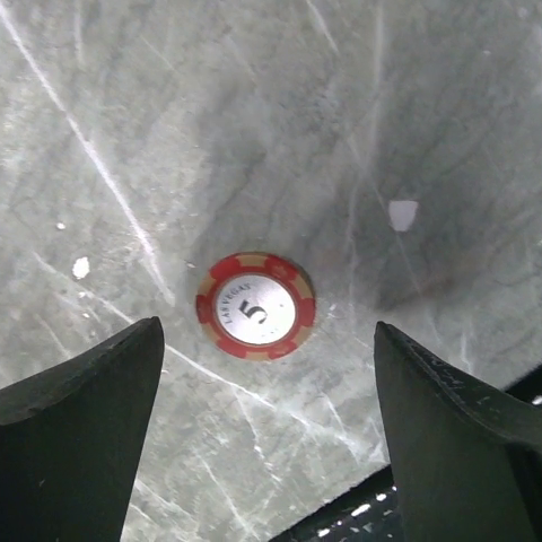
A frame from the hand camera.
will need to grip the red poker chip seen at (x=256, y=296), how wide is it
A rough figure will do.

4 cm

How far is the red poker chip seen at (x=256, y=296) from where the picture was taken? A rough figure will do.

16 cm

